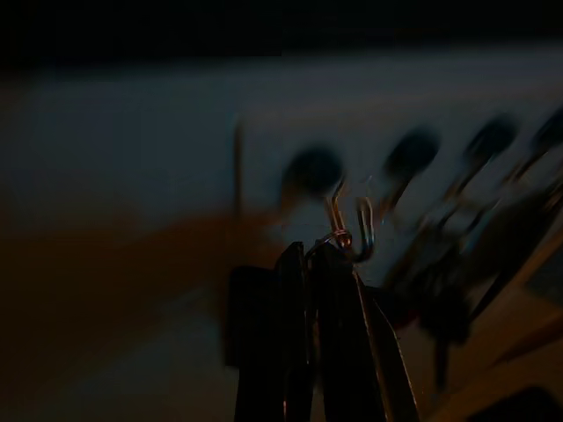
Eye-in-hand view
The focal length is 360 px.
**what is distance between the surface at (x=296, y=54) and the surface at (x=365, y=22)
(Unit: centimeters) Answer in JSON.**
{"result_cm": 2.3}

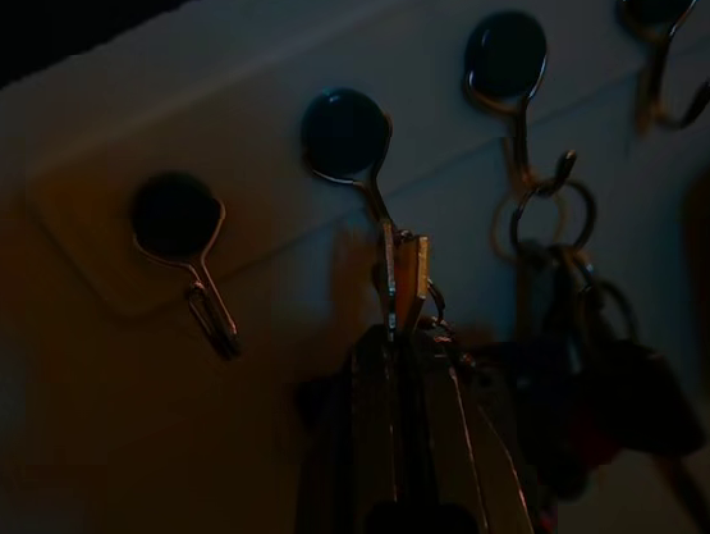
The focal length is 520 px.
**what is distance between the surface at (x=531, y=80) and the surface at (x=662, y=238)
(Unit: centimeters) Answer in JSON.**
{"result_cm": 6.5}

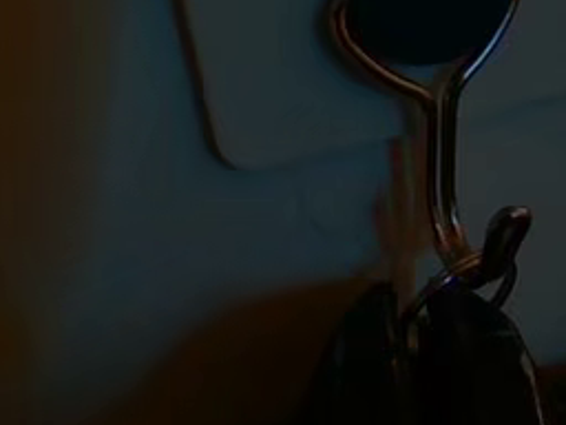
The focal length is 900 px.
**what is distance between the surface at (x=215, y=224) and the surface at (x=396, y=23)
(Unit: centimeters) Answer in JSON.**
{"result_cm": 3.3}

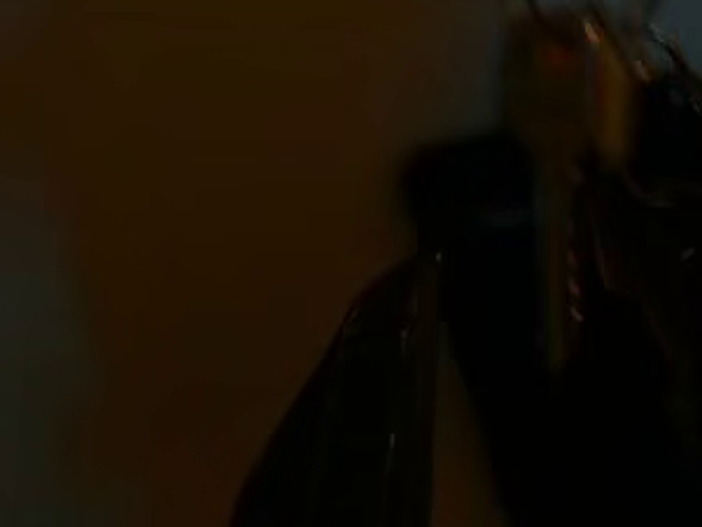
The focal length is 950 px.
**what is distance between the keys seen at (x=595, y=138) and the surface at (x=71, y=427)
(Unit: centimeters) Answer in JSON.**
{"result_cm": 9.2}

